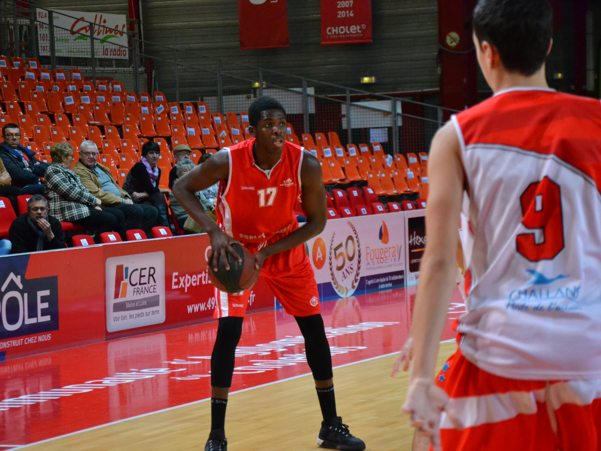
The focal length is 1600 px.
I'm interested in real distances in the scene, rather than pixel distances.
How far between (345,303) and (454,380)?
1570cm

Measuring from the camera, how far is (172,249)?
16292 mm

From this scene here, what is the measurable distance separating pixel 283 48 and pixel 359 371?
2824 cm

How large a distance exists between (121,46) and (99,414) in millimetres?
25102

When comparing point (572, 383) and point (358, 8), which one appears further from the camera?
point (358, 8)

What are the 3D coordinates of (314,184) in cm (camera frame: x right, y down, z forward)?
(7, -20, 802)

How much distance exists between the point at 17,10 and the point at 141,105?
377 inches

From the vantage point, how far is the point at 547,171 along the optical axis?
10.6ft

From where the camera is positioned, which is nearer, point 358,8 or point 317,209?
point 317,209

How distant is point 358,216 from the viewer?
21081mm

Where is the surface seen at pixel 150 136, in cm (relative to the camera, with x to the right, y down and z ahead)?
(-262, -156, 2787)

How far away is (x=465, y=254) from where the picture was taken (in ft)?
11.7

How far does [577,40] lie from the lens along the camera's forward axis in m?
39.6

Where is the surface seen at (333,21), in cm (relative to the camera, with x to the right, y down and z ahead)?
(80, -493, 3847)

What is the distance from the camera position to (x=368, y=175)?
92.9 feet

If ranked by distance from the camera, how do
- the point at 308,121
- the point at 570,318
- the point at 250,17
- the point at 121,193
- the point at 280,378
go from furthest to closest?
1. the point at 250,17
2. the point at 308,121
3. the point at 121,193
4. the point at 280,378
5. the point at 570,318

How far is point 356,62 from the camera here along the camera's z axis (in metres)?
39.0

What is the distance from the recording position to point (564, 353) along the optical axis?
127 inches

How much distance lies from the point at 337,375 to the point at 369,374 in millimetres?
242

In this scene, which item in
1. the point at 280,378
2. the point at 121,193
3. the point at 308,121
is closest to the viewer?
the point at 280,378

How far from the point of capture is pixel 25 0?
41474 millimetres

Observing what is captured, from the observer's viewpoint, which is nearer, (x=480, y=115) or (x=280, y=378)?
(x=480, y=115)

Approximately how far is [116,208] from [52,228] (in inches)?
101
